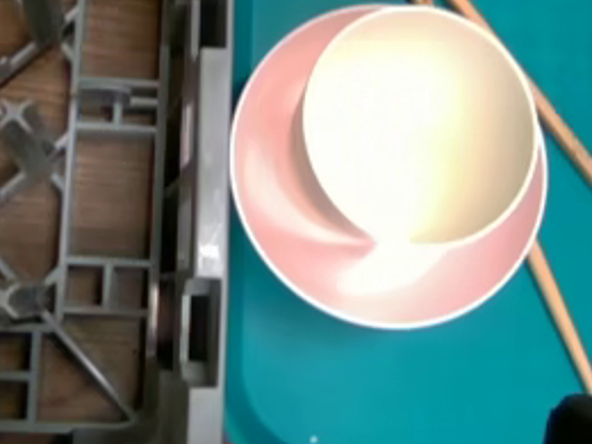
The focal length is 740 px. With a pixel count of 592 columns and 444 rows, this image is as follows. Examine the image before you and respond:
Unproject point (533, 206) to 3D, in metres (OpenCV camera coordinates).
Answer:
(0.087, -0.007, 0.289)

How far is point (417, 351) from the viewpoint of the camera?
32.0 centimetres

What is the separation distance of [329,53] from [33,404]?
163mm

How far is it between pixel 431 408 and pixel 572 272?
87 mm

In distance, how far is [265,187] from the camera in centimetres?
25.7

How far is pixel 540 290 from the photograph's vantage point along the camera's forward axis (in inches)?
13.15

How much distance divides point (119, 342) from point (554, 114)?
0.21 metres

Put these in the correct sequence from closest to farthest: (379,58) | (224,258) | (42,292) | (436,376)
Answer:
(224,258) → (379,58) → (42,292) → (436,376)

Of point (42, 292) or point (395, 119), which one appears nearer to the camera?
point (395, 119)

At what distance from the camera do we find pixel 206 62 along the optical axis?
207mm

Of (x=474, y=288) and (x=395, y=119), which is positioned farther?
(x=474, y=288)

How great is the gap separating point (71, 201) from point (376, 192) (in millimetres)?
122

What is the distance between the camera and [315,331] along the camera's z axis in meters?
0.31

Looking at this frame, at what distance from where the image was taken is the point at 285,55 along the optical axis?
26.8 centimetres

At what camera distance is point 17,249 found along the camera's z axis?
0.922ft

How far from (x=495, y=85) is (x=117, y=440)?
0.17 m

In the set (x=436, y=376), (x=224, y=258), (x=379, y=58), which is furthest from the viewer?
(x=436, y=376)

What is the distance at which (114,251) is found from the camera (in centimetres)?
29.1

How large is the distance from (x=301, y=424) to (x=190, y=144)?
13.4 cm

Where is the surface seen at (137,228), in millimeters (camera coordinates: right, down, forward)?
(-64, 3, 295)

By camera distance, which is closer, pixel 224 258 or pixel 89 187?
pixel 224 258

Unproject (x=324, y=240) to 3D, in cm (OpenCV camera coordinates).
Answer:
(0.9, 0.6, 27.0)

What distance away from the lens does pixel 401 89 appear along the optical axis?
0.24 meters
